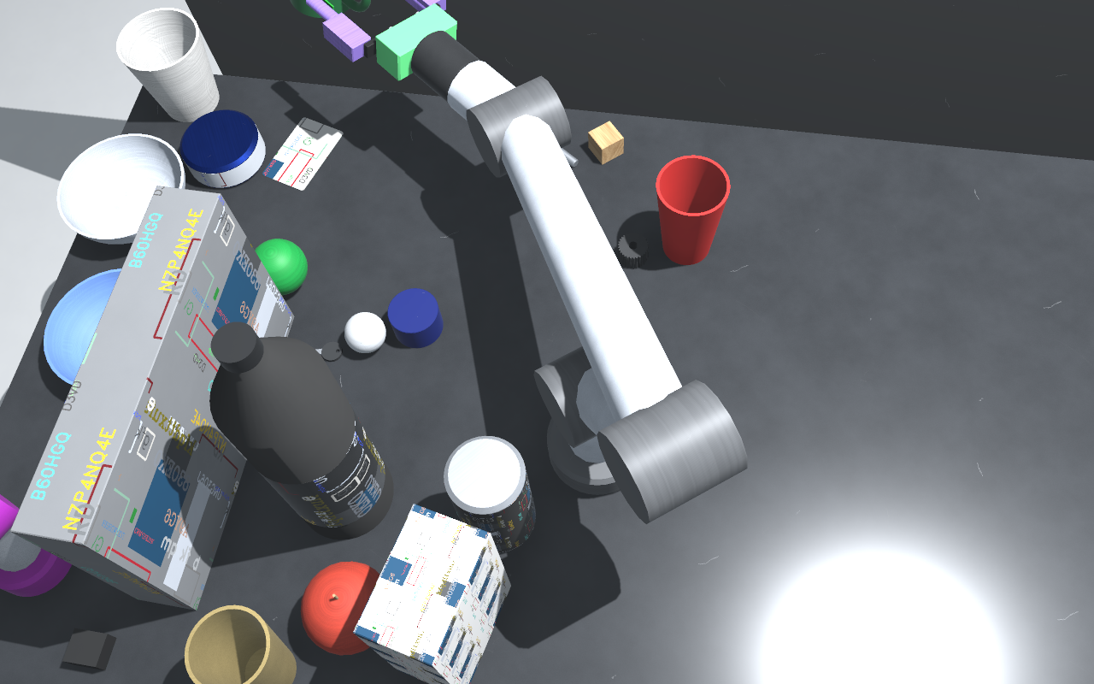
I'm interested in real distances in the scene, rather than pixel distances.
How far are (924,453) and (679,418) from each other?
0.38m

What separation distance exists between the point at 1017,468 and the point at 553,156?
0.50 m

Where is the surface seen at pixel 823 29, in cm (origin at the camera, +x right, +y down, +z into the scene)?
(30.6, -34.6, 113.1)

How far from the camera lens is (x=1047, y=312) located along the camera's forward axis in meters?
0.98

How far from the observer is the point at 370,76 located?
1340 mm

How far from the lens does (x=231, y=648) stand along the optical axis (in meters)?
0.84

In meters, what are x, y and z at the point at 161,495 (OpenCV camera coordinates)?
(-0.306, 0.122, 0.810)

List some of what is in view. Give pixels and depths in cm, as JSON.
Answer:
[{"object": "bowl", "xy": [116, 185], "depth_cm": 110.9}, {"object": "key", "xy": [331, 351], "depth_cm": 100.5}]

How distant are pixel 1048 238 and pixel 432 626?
28.30 inches

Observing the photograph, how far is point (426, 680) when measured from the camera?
840mm

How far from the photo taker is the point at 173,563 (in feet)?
2.77

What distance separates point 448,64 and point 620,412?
0.43 metres

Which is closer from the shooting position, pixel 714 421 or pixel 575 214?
pixel 714 421

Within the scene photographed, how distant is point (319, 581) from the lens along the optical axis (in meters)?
0.84

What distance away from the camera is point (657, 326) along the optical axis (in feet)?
3.28

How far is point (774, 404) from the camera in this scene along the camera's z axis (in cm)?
95.5

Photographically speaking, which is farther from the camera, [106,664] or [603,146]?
[603,146]

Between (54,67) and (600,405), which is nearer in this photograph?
(600,405)
